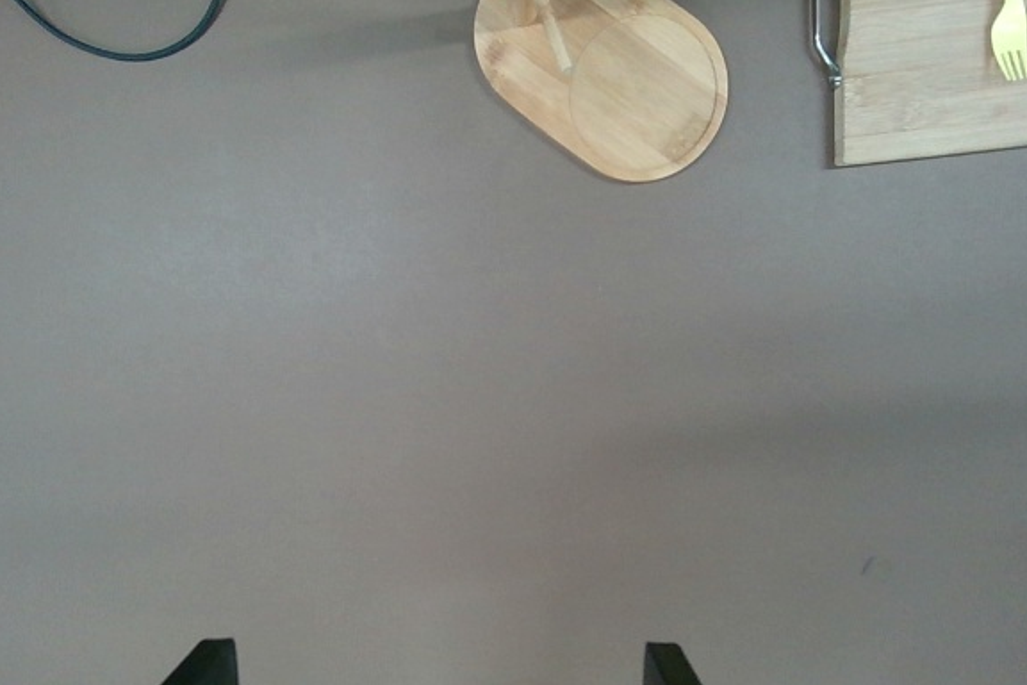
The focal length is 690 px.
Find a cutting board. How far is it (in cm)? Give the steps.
Location: (639, 109)
Edges: (489, 83), (726, 83)
Size in the image = 726 − 489 = 237 px
Actual size ≈ 19.2 cm
Depth = focal length × actual size / size in the image = 690 × 19.2 / 237 = 55.9 cm
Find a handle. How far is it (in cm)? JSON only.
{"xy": [831, 66], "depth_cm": 55.0}
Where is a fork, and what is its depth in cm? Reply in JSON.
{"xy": [1010, 25], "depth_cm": 52.7}
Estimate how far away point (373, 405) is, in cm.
63.1
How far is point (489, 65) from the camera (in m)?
0.558
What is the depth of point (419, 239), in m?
0.599
